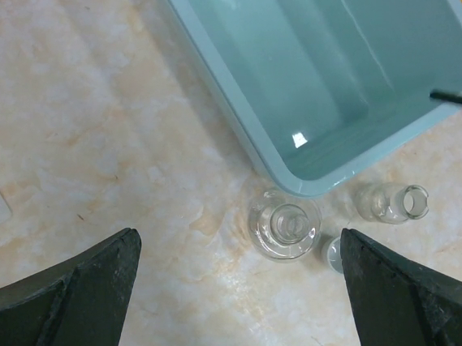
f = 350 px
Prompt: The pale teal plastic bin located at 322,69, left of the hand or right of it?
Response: right

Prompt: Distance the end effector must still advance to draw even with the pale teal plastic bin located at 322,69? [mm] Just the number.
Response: 301

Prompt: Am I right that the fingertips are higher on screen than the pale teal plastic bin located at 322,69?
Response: no

